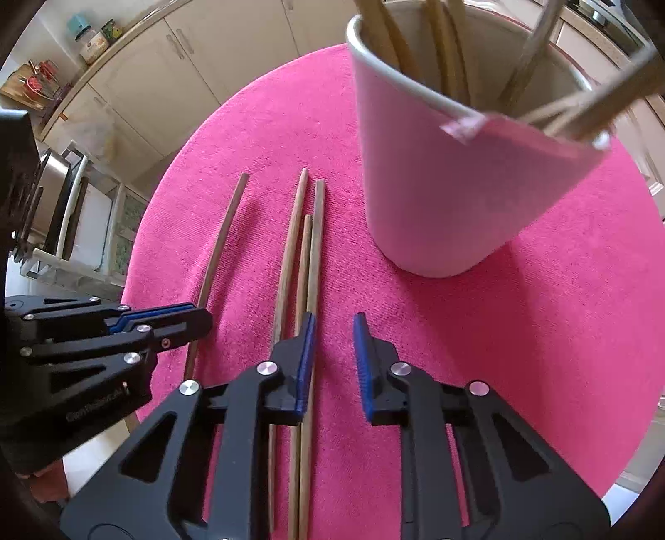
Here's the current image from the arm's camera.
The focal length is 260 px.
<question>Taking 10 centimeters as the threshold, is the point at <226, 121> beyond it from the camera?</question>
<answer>yes</answer>
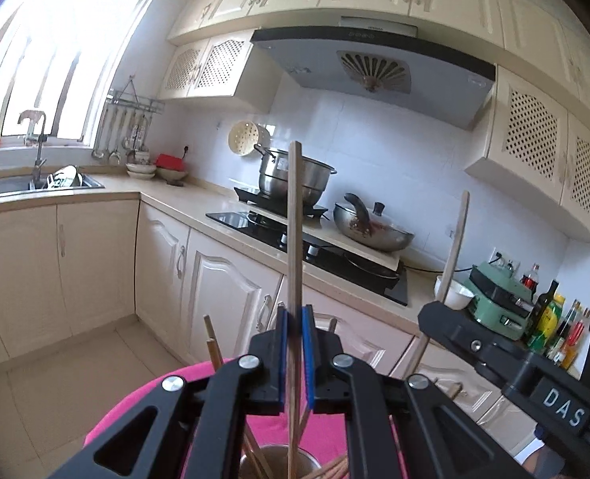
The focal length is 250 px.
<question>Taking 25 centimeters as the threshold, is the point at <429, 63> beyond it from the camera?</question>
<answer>yes</answer>
